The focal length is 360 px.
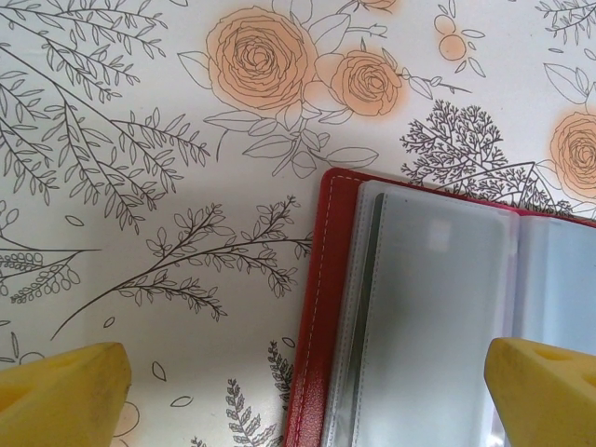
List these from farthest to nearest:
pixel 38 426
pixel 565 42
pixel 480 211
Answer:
pixel 565 42 → pixel 480 211 → pixel 38 426

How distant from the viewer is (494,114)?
0.151 meters

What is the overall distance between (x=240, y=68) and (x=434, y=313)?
11.6 centimetres

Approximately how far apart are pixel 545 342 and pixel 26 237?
19.3cm

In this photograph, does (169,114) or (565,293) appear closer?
(169,114)

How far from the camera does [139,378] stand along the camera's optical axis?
0.375 ft

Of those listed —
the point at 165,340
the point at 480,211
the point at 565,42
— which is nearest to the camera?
the point at 165,340

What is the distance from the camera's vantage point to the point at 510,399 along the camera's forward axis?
0.276 feet

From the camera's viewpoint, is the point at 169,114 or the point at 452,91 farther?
the point at 452,91

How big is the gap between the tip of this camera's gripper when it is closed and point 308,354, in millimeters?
33

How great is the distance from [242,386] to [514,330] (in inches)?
4.27

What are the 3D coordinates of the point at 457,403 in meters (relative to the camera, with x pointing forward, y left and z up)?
(0.137, -0.059, -0.068)

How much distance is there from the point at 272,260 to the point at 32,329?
7.6cm

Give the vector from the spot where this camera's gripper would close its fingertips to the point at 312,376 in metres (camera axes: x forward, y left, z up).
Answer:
(0.031, -0.002, -0.018)

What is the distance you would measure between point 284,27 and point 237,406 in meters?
0.136

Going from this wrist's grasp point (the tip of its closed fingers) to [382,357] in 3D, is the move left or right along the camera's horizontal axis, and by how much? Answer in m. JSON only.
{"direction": "right", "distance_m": 0.028}

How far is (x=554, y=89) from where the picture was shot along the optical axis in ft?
0.521

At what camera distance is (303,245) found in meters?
0.129

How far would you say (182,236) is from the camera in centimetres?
12.1

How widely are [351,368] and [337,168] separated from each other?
0.237 ft

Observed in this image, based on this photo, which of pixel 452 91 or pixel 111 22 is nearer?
pixel 111 22

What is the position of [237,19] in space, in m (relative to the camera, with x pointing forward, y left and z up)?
(0.131, 0.023, 0.075)

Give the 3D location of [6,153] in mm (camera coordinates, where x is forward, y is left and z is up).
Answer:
(112, 92, 22)

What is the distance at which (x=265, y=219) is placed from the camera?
12.7 centimetres

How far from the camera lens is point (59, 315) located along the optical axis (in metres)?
0.111

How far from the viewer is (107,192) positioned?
11.7 centimetres

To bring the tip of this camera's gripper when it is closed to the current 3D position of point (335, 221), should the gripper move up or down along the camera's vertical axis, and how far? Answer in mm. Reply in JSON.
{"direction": "up", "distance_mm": 35}
